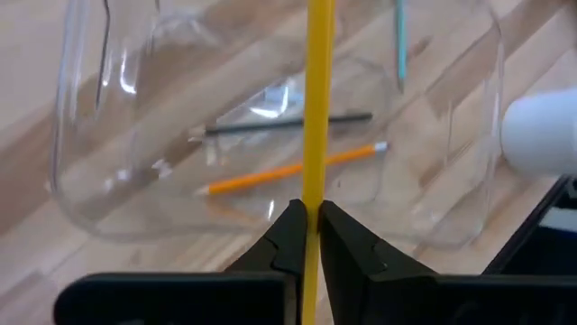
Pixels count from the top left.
Someone says the yellow pencil at (315, 108) is farther from the camera than the dark stick at (288, 125). Are they right?
no

Would a stick that only spans the distance from the camera to the orange pencil at (288, 170) be long enough to touch the yellow pencil at (315, 108) from the camera?
yes

